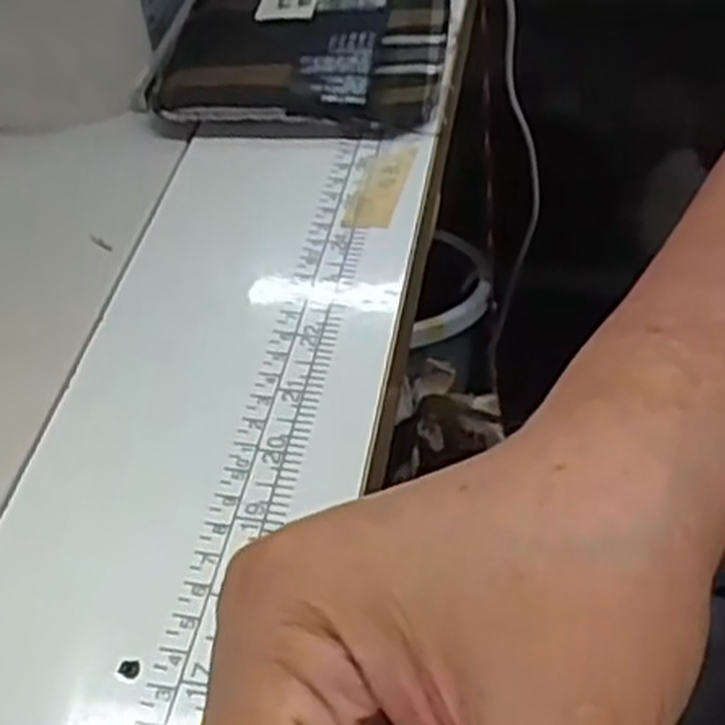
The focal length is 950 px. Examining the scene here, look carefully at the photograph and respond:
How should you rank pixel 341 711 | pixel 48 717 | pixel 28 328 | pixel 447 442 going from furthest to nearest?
pixel 447 442
pixel 28 328
pixel 48 717
pixel 341 711

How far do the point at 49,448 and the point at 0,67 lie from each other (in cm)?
20.0

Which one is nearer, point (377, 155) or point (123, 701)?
point (123, 701)

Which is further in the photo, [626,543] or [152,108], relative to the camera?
[152,108]

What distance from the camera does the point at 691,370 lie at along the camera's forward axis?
0.617 feet

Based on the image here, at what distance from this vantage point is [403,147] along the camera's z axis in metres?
0.401

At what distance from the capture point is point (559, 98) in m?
1.313

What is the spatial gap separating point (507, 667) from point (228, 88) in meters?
0.328

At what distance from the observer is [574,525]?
0.155 m

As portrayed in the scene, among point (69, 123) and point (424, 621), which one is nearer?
point (424, 621)

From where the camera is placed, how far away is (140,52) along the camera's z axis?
1.414ft

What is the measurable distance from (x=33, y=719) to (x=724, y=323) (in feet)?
0.634

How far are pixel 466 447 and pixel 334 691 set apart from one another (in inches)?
15.01

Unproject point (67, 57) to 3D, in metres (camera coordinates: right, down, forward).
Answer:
(-0.129, -0.133, 0.415)

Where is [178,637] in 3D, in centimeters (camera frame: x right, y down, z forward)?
(-4.9, 7.3, 25.5)

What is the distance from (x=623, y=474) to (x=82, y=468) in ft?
0.625

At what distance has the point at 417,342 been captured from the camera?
2.952 ft

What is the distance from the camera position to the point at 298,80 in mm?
414

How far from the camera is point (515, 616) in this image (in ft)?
0.484

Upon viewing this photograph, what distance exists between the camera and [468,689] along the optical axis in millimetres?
146

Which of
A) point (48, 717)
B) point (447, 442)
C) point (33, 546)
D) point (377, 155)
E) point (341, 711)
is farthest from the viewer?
point (447, 442)

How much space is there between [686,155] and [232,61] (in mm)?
705

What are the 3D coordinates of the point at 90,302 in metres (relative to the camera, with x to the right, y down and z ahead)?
(-0.100, -0.022, 0.350)
